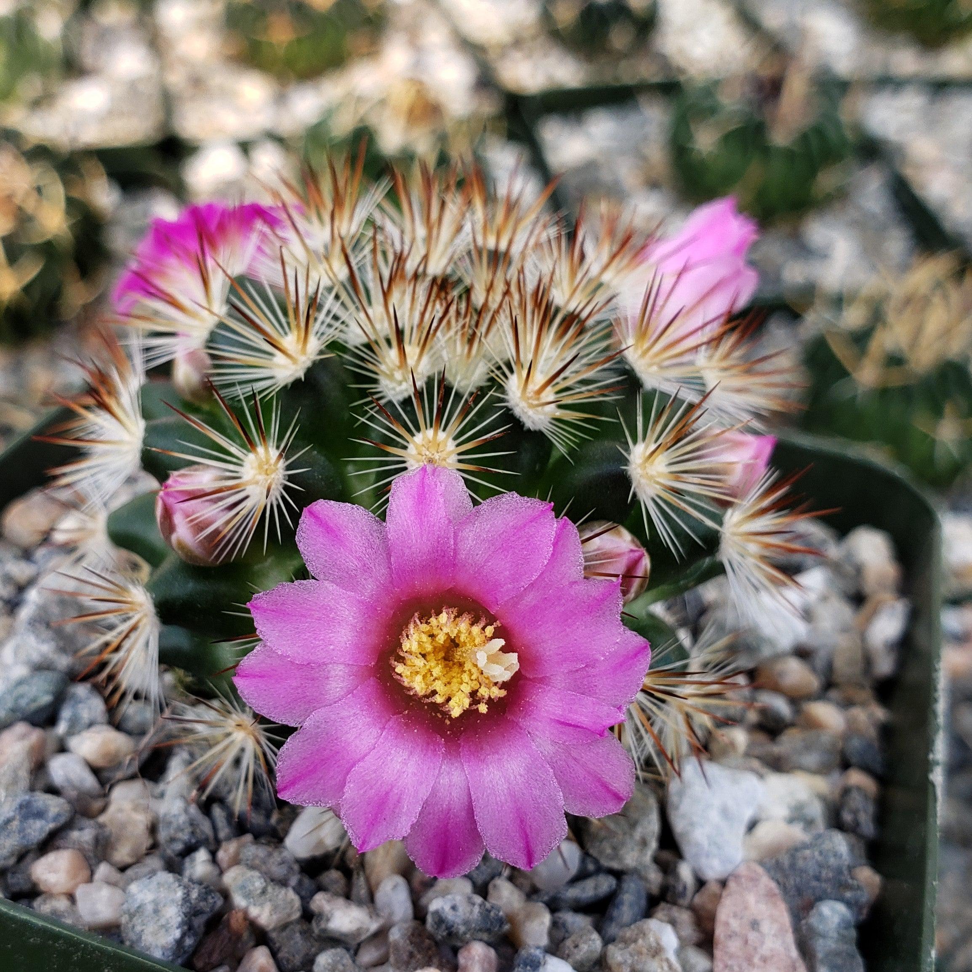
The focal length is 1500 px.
Q: Please tell me the depth of the small pebble at (712,816) as seen from the camera.
A: 5.4 inches
Q: Depth estimate for the white pebble at (102,746), please.
A: 5.4 inches
Q: Depth estimate for the flower petal at (512,794), please.
A: 4.2 inches
Q: Less than 20 inches from the camera: is that where the blurred background plant at (761,140) is? (yes/no)
A: yes
Q: Need to know if the pink cactus flower at (448,674) is further from the camera than pixel (224,286). (yes/no)
A: no
Q: Guess how far pixel (704,35) is from the lens.
A: 14.1 inches
Q: Let me know the depth of pixel (634,490).
A: 4.6 inches
Q: I'd like the distance from the camera to pixel (419,639).
A: 4.3 inches
